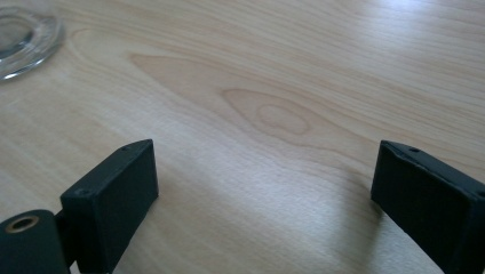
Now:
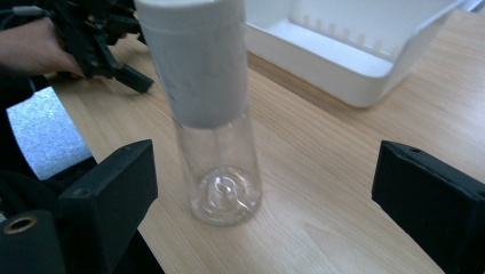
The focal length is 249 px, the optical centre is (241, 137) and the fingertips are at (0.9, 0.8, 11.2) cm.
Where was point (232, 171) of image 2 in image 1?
[17, 13]
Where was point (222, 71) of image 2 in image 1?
out of view
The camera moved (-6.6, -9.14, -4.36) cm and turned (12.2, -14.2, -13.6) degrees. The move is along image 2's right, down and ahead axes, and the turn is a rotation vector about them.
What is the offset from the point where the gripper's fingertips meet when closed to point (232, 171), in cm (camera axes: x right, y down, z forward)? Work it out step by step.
Same point in image 1: (17, 13)
Lens distortion: small
Without the rotation = (17, 13) rotated by (-12.2, 14.2, 13.6) degrees = (143, 55)
Shift in y = 55 - 171 = -116 px
Pixels from centre = 55 - 137 = -82 px
Depth = (focal length · move down - pixels from centre · move ahead) / shift = (249 · (-9.14) - (-82) · (-4.36)) / (-116) = (-2275.86 - 357.52) / (-116) = -2633.38 / (-116) = 22.7 cm
Right of the camera = (x - centre x) · depth / focal length = (232 - 241) · 22.7 / 249 = -0.8 cm
Down from the camera = (y - centre y) · depth / focal length = (171 - 137) · 22.7 / 249 = 3.1 cm
Offset = (right, down, depth) - fingertips = (-0.8, 3.1, 22.7) - (0.9, 0.8, 11.2) = (-1.7, 2.3, 11.5) cm
Is that point where the fingertips would close? no
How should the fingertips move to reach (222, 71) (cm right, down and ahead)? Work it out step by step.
Same point in image 1: out of view, so can't triangulate
Depth ≈ 10.8 cm
Right of the camera = (x - centre x) · depth / focal length = (222 - 241) · 10.8 / 249 = -0.8 cm
Down from the camera = (y - centre y) · depth / focal length = (71 - 137) · 10.8 / 249 = -2.9 cm
Offset = (right, down, depth) - fingertips = (-0.8, -2.9, 10.8) - (0.9, 0.8, 11.2) = (-1.7, -3.7, -0.4) cm
Is that point where the fingertips would close? no
